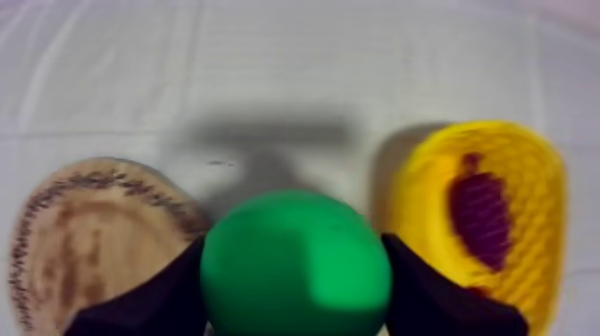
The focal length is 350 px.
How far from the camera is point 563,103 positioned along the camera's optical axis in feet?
1.26

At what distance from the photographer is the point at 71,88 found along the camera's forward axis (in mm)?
337

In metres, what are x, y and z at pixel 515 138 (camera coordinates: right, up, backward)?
(0.192, 0.028, -0.283)

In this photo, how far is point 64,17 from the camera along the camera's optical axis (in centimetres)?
34.4

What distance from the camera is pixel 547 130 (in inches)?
14.88

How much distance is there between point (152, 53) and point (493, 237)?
0.42 metres

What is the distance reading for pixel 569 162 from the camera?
1.237 ft

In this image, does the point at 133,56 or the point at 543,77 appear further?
the point at 543,77

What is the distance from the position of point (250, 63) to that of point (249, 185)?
0.13 meters

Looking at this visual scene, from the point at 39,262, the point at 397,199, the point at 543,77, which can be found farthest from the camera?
the point at 543,77

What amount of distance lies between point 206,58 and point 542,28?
462 millimetres

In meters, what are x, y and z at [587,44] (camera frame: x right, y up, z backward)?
(0.448, 0.203, -0.403)

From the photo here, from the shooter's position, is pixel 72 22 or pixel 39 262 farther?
pixel 72 22

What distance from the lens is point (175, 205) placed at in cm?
32.4

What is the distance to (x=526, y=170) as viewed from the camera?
310 mm

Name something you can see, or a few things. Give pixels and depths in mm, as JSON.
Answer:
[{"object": "wooden board", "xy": [88, 233], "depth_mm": 321}]

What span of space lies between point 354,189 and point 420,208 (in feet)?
0.23

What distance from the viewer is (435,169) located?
343mm
